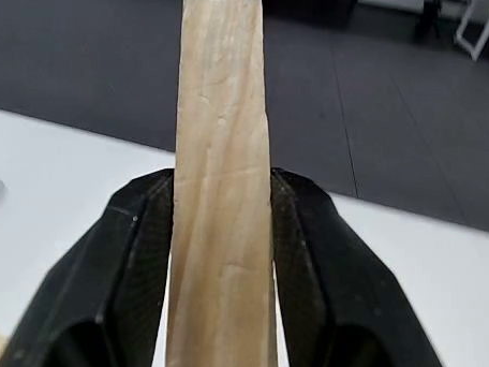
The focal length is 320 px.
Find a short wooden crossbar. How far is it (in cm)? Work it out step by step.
Location: (218, 202)
Endpoints: (175, 177), (269, 177)
Size in the image = 269 - 175 = 94 px
Actual size ≈ 2.7 cm
Depth = focal length · actual size / size in the image = 320 · 2.7 / 94 = 9.2 cm
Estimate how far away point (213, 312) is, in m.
0.082
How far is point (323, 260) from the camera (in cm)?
6.1
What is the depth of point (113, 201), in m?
0.075
